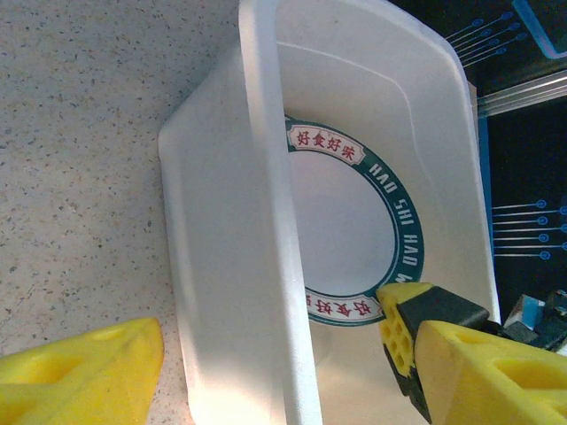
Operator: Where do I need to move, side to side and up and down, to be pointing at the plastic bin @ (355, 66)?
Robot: Right 0.055 m / up 0.050 m
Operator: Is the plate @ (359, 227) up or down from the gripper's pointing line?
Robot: Down
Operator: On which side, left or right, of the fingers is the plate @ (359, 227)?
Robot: Right
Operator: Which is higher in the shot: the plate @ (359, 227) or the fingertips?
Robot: The plate @ (359, 227)
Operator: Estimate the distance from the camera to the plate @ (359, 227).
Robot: Roughly 0.312 m
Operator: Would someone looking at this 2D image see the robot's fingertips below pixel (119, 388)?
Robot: No
